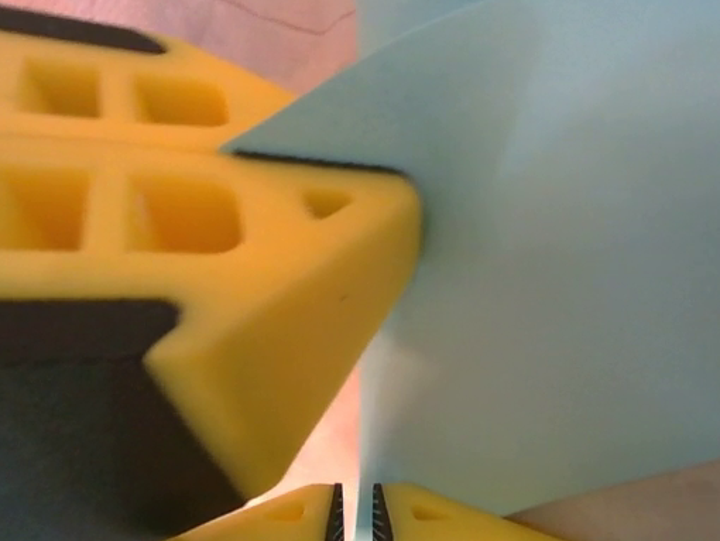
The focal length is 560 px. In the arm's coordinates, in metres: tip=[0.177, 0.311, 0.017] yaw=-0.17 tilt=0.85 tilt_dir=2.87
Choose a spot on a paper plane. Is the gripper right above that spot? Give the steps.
Paper plane: pixel (582, 243)
Where the gripper would land: (380, 496)
Gap right in the picture ~ 0.028 m
Gap up in the picture ~ 0.050 m
Picture right, in the arm's axes = (cos(yaw), sin(yaw)) = (cos(-0.17), sin(-0.17)) = (0.986, -0.169)
Picture up, in the arm's axes = (-sin(yaw), cos(yaw)) = (0.169, 0.986)
Move = gap right * picture right + gap up * picture up = 0.028 * (0.986, -0.169) + 0.050 * (0.169, 0.986) = (0.036, 0.045) m
New position = tip + move = (0.177, 0.311) + (0.036, 0.045) = (0.213, 0.356) m
Length of the move = sqrt(0.036**2 + 0.045**2) = 0.058 m
Lined up (within 0.02 m)? 0.058 >= 0.02, so no
